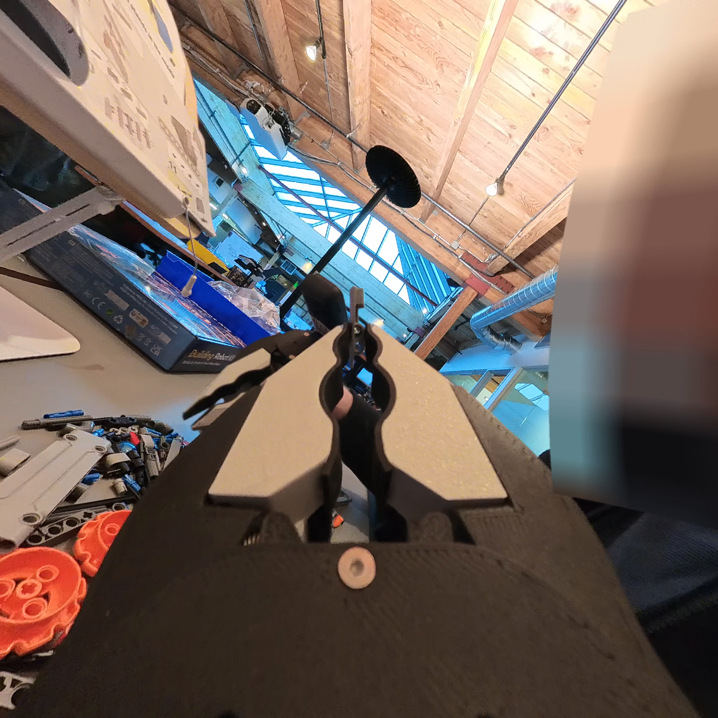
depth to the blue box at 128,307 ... 387mm
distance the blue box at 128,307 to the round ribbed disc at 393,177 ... 1783mm
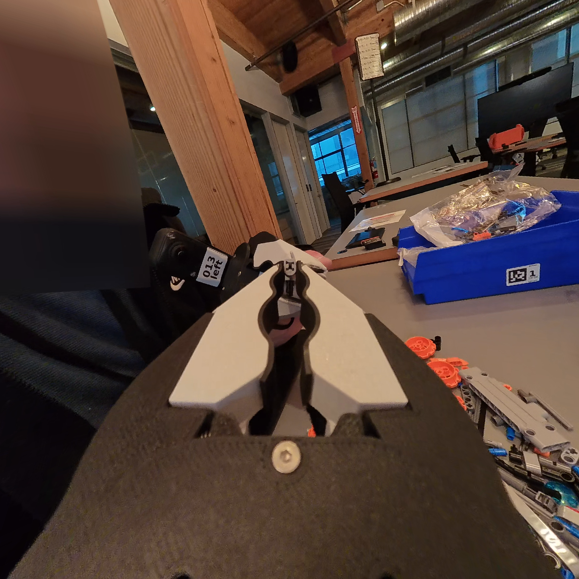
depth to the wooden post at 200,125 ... 630mm
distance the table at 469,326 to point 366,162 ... 4918mm
